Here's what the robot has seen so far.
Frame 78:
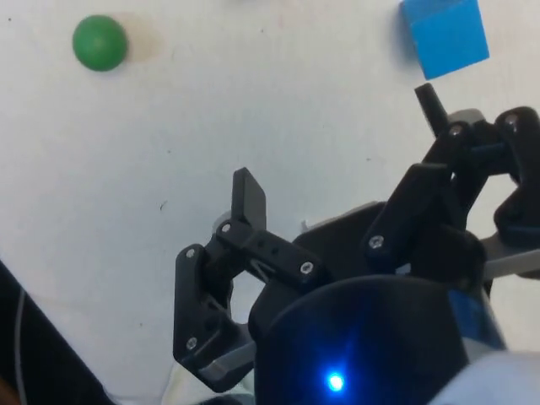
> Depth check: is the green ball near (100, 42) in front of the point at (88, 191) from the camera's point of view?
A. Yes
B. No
A
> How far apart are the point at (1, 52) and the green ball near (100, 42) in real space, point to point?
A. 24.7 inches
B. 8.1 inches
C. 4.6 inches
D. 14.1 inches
C
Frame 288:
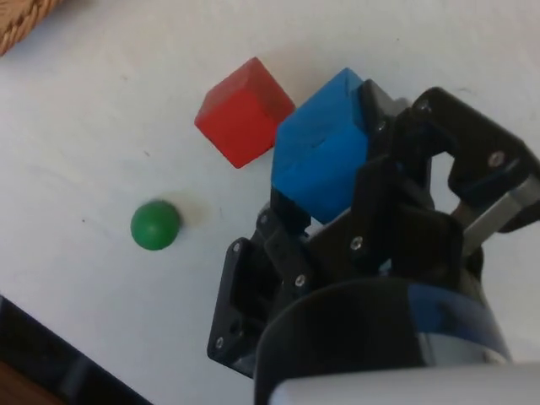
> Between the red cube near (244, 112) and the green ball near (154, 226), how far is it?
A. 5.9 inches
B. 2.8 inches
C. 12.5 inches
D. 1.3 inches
A
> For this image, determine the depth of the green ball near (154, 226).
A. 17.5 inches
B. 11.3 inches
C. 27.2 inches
A
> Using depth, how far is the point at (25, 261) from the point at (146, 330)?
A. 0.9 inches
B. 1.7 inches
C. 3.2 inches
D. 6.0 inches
D
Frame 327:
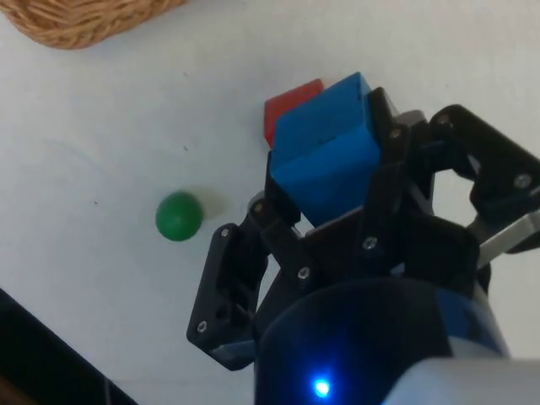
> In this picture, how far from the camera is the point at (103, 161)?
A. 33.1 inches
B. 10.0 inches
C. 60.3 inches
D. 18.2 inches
D
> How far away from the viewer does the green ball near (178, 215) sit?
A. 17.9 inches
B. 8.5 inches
A
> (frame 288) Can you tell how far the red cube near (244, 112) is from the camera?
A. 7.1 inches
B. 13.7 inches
B
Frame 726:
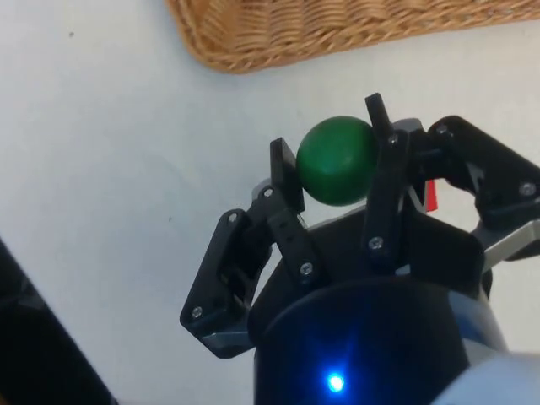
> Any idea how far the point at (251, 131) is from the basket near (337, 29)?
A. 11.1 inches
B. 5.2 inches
B
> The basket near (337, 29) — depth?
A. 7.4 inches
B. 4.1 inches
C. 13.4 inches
C
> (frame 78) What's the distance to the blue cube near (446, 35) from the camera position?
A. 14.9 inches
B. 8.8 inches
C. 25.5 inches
A
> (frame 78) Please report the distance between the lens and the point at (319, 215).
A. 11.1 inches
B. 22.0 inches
B
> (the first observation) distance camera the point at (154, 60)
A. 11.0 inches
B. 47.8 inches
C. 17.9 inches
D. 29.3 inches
C
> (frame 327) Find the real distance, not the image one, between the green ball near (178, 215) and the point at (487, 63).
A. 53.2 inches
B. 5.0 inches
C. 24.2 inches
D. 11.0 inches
D
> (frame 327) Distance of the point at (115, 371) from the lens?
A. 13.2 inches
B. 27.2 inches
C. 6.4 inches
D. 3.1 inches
B
